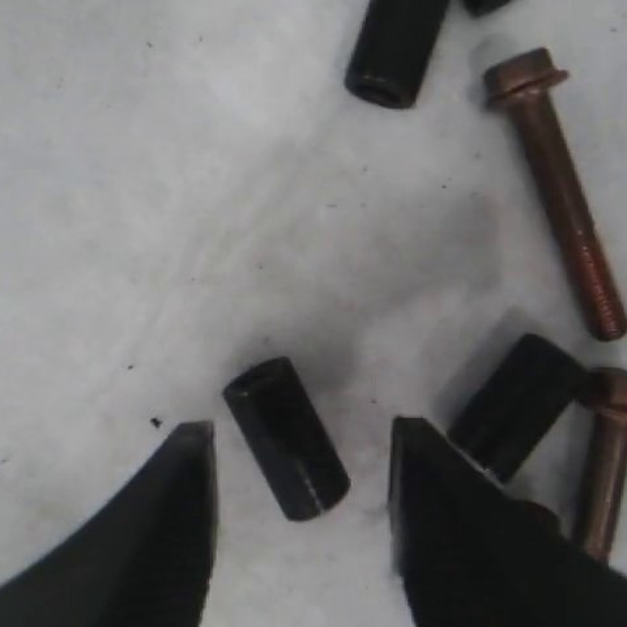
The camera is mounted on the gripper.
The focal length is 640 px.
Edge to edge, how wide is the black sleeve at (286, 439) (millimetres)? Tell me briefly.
Edge to edge, the black sleeve at (286, 439) spans 16 millimetres.
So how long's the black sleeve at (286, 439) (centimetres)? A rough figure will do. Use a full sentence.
At its longest, the black sleeve at (286, 439) measures roughly 3 centimetres.
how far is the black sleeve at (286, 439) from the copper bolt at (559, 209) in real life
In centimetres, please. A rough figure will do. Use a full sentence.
A straight line from the copper bolt at (559, 209) to the black sleeve at (286, 439) would be 8 centimetres long.
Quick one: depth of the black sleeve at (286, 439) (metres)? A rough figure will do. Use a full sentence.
Along the camera's viewing axis, the black sleeve at (286, 439) is 0.13 metres out.
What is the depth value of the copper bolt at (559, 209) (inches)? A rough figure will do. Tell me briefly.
The copper bolt at (559, 209) sits 6 inches from the camera.
